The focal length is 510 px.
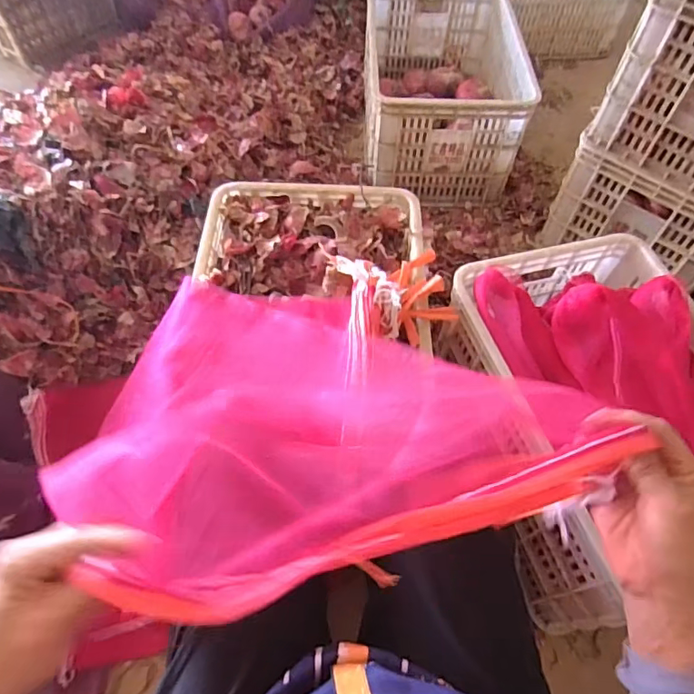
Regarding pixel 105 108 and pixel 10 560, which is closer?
pixel 10 560

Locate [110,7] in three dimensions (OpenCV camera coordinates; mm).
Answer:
(-752, -1080, 1633)

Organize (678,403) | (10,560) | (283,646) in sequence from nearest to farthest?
(10,560) < (283,646) < (678,403)

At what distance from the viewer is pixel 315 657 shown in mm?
446

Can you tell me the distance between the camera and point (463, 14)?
1.42m

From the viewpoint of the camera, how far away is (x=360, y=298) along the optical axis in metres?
0.72

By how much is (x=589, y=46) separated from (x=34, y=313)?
1825 millimetres

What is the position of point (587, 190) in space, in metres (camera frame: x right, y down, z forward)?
(0.501, -0.327, 1.056)

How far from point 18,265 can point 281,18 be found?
119.5 cm

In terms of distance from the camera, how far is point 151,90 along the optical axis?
4.039ft

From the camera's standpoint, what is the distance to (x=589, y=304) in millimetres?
714

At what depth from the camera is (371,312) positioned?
2.312ft

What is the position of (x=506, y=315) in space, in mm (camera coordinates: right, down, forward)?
(234, -46, 745)

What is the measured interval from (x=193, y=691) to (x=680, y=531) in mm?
398

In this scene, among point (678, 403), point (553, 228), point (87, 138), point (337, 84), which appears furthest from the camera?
point (337, 84)

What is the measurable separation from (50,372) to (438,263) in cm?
79.3

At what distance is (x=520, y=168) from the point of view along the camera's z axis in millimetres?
1403

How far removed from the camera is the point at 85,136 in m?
1.03

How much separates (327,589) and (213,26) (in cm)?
172.1

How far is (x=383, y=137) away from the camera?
1.14m

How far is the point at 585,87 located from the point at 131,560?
187.3 cm

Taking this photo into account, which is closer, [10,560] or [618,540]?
[10,560]
